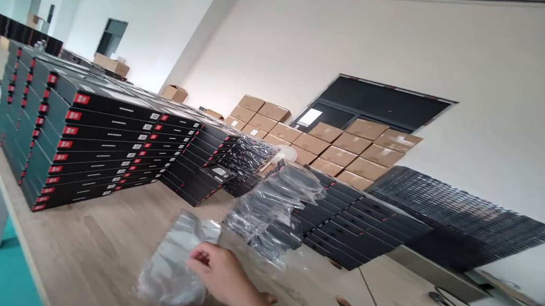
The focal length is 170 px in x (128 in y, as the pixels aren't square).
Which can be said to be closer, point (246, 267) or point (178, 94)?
point (246, 267)

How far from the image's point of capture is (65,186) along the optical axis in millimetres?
205

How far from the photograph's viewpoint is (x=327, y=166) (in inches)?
99.35

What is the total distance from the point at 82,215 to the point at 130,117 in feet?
1.029

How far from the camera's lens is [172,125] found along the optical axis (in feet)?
1.196

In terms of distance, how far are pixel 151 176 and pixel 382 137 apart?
248.1cm

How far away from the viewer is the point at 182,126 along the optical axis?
0.404 m

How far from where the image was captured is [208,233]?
457mm

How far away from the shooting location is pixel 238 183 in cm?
79.8

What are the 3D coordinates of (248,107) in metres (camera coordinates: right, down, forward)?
(-0.338, -0.865, 2.451)

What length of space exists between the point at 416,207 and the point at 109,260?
10.241ft

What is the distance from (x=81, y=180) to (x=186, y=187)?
1.061 feet

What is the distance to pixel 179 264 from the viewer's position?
1.060ft

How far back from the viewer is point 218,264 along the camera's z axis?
11.28 inches

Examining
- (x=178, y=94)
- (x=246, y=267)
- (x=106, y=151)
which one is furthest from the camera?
(x=178, y=94)

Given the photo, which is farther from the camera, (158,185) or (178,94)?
(178,94)

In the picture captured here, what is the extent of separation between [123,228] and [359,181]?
254.5cm

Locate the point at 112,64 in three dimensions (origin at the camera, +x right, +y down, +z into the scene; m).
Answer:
(-3.255, -2.572, 2.584)

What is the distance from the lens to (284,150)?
2.191 metres

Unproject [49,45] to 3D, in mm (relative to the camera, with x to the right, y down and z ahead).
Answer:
(-2407, -1650, 1076)

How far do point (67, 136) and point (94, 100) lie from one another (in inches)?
3.38

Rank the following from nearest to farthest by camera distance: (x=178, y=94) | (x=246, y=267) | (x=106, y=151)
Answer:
(x=106, y=151)
(x=246, y=267)
(x=178, y=94)
